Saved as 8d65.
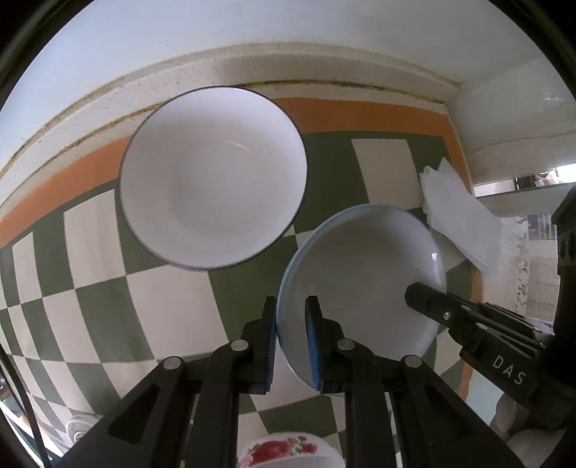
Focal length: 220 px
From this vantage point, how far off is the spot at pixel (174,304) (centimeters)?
15.8
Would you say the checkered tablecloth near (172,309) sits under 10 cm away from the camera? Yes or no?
no
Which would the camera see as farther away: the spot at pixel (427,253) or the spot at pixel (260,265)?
spot at pixel (260,265)
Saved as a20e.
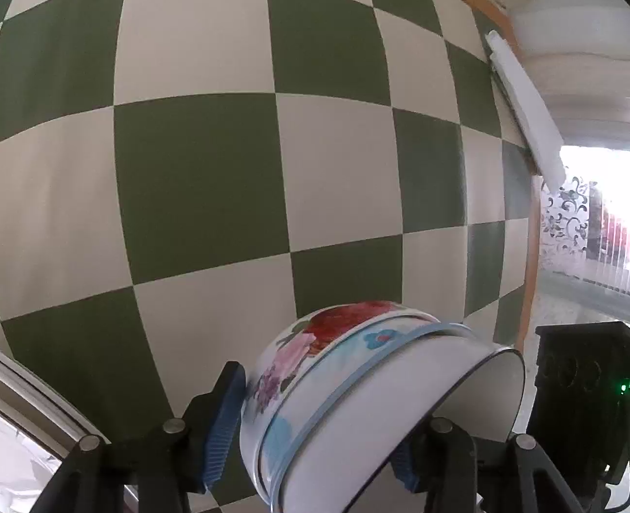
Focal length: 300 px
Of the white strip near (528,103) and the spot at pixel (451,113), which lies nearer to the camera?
spot at pixel (451,113)
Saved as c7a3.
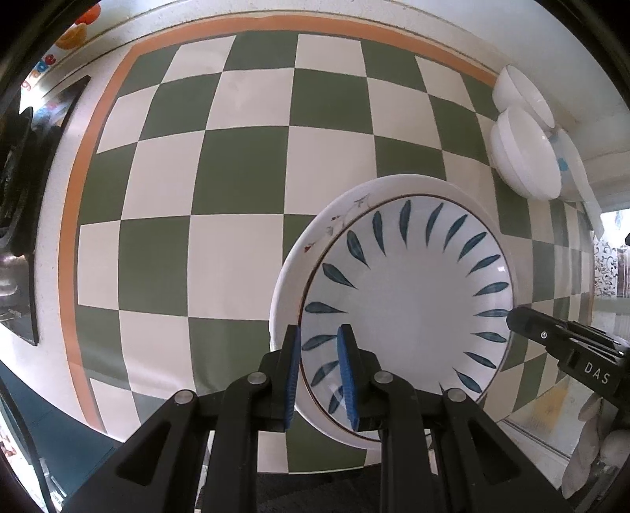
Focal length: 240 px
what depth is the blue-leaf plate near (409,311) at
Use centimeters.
16.1
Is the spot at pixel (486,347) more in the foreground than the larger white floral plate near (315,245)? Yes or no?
no
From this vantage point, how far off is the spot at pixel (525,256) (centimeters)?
21.1
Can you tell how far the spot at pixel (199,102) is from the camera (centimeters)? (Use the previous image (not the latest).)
11.1
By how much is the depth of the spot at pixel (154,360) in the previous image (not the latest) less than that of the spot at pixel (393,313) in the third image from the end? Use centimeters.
2.3
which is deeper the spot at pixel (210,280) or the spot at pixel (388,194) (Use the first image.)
spot at pixel (388,194)
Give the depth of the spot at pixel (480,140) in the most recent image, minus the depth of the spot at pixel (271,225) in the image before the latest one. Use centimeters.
6.9
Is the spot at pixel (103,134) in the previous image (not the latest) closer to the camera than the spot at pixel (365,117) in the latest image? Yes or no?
yes
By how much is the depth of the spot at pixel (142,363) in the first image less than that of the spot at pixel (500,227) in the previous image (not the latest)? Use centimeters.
9.3
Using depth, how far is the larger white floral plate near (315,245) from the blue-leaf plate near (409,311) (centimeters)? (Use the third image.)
8.3
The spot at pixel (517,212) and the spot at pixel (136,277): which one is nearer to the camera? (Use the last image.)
spot at pixel (136,277)
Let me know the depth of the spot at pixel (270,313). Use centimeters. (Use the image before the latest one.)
14.2
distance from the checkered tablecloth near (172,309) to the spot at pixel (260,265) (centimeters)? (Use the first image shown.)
8.3
